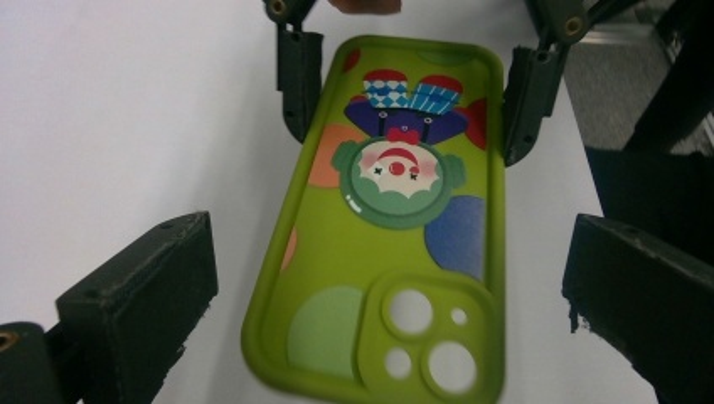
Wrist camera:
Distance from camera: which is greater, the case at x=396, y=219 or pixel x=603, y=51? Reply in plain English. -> Pixel x=603, y=51, I'd say.
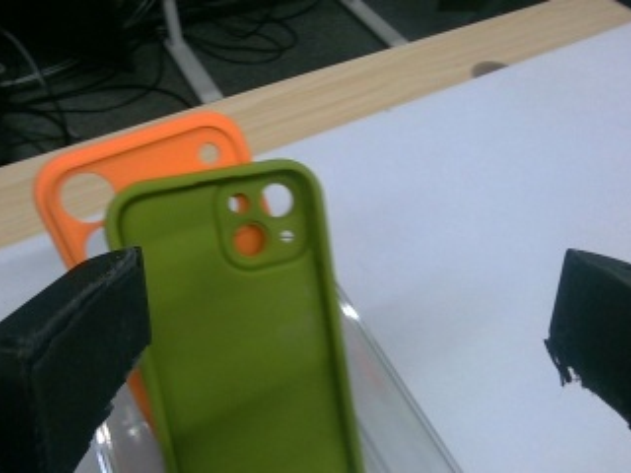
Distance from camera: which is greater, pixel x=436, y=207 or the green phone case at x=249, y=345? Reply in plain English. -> Pixel x=436, y=207, I'd say.
